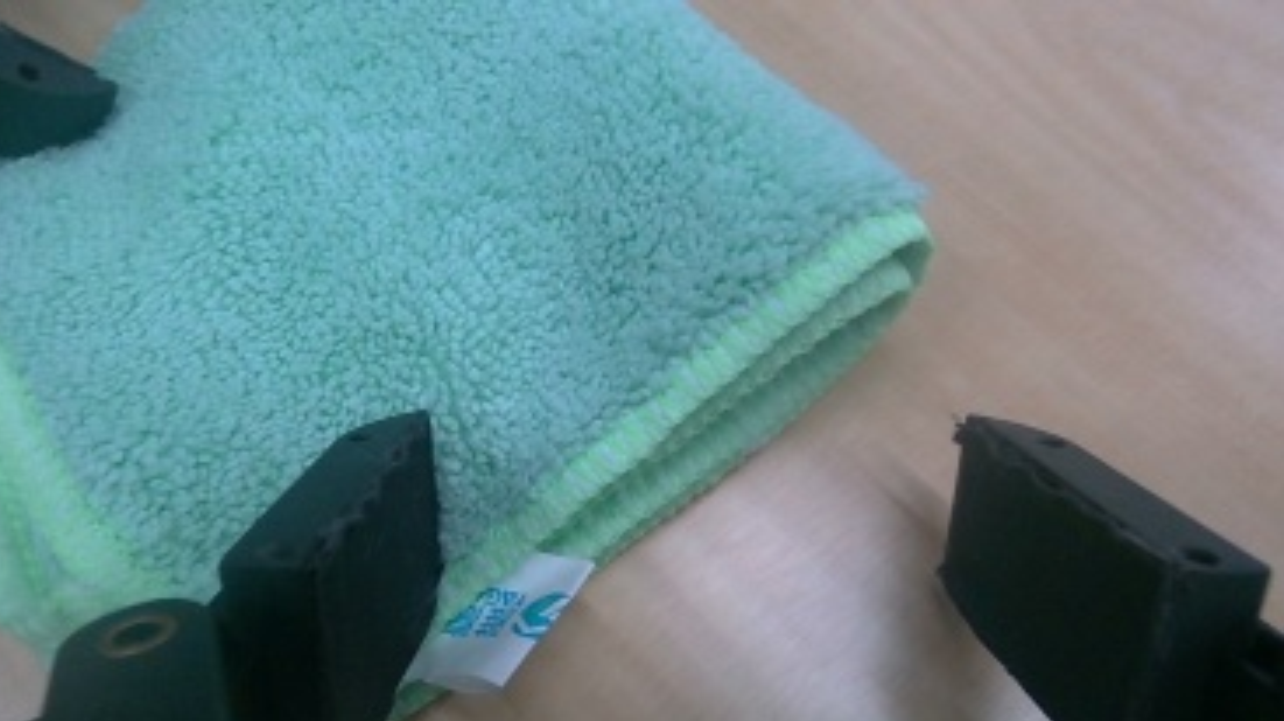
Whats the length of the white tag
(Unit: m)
0.020 meters
